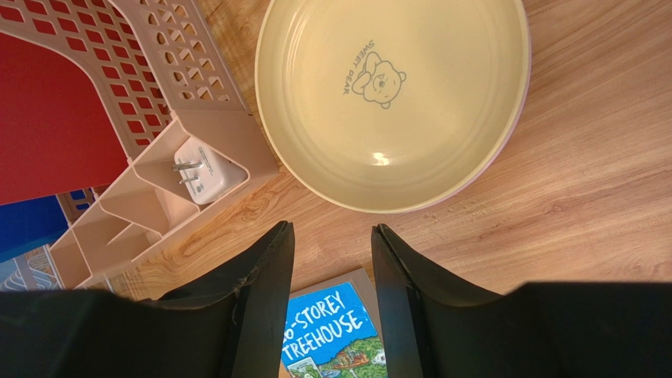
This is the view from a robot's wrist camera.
Depth-wise, how much farther is the spot at x=118, y=188 than the spot at x=577, y=94? Answer in a sentence. Relative to the spot at x=577, y=94, the spot at x=118, y=188 is further back by 130 millimetres.
Depth-wise, how much farther is the spot at x=284, y=363 than the spot at x=400, y=190? Answer in a sentence. Relative to the spot at x=400, y=190, the spot at x=284, y=363 is further back by 97 millimetres.
Depth-wise, how much farther is the spot at x=219, y=140 than the spot at x=663, y=124? Answer in a sentence. Relative to the spot at x=663, y=124, the spot at x=219, y=140 is further back by 94 millimetres.
Work out how far the spot at x=217, y=90 is from the camera's viewpoint. Answer in a sentence. The spot at x=217, y=90 lies at roughly 316 millimetres from the camera.
